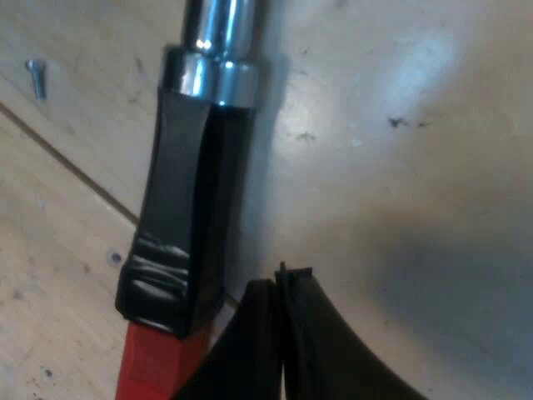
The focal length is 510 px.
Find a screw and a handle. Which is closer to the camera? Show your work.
Screw: at (34, 77), depth ≈ 17.5 cm
Handle: at (187, 207), depth ≈ 13.9 cm
Compare the depths: 13.9 < 17.5
Closer to the camera: handle
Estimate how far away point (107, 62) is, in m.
0.164
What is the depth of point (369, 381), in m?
0.073
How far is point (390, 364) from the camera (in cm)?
15.6
